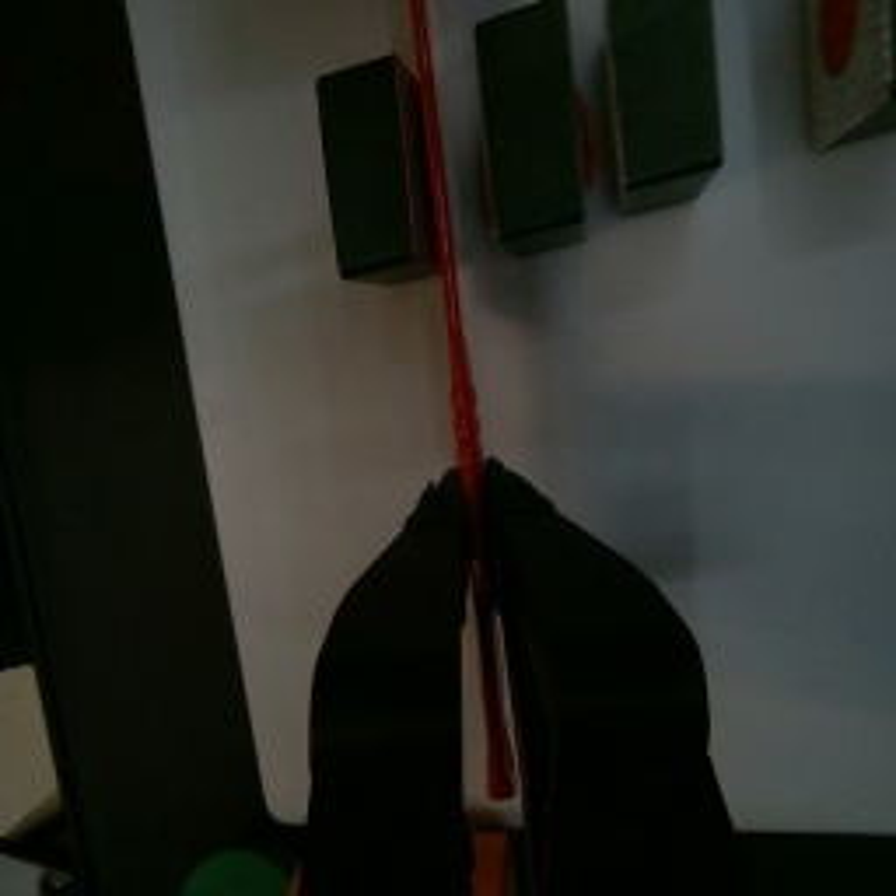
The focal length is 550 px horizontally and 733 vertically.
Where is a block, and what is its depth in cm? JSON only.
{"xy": [659, 54], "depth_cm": 11.3}
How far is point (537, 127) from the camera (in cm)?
12.2
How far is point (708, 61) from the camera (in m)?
0.111
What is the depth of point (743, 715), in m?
0.167
